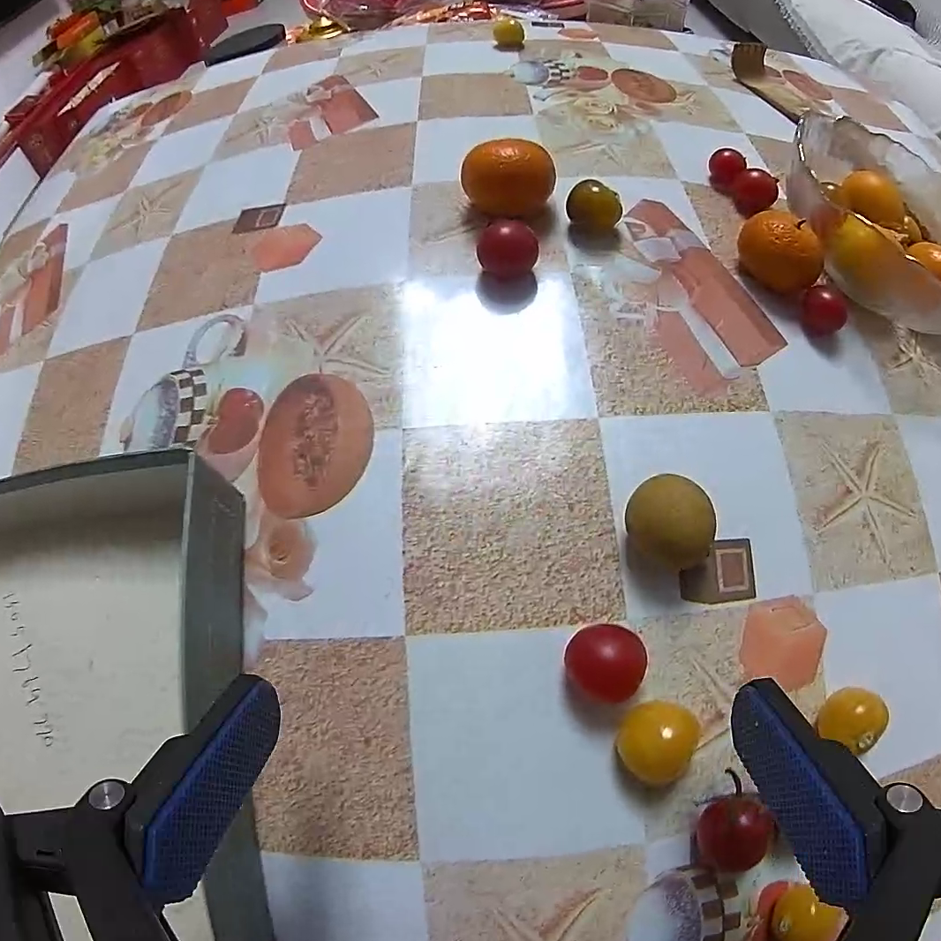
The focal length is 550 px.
Question: Can I get the width of the red tomato near column 607, row 658 (inches)?
Answer: 0.8 in

Question: distance from camera to the red tomato near column 607, row 658 (inches)?
Answer: 5.2 in

Question: What is the depth value of the yellow tomato near column 656, row 738 (inches)?
Answer: 4.9 in

